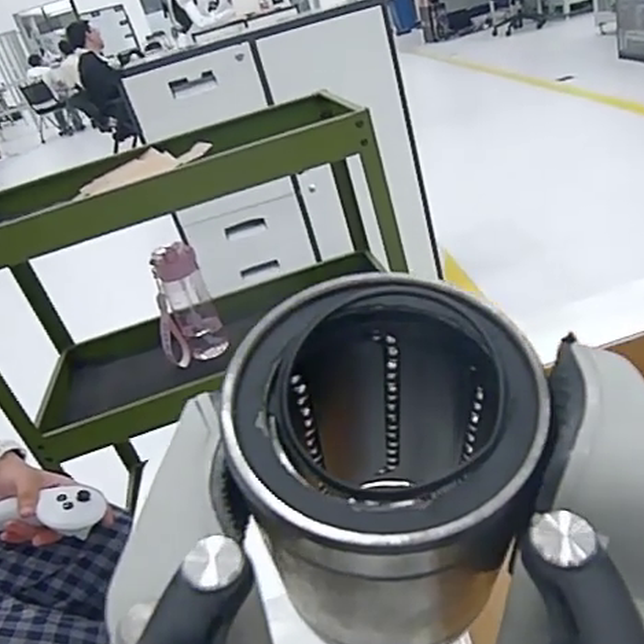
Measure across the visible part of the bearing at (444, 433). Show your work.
True span ≈ 5.1 cm
Edges: (259, 525), (549, 382)
Span in pixels = √((549 - 259)² + (525 - 382)²) = 323 px
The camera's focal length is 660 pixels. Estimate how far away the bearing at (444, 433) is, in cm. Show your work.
Depth = focal length · true span / span in pixels = 660 · 5.1 / 323 = 10.4 cm
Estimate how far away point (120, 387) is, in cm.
119.3
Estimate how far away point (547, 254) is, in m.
2.213
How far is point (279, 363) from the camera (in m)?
0.112
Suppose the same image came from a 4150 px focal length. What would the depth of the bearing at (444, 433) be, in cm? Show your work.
Depth = focal length · true span / span in pixels = 4150 · 5.1 / 323 = 65.5 cm
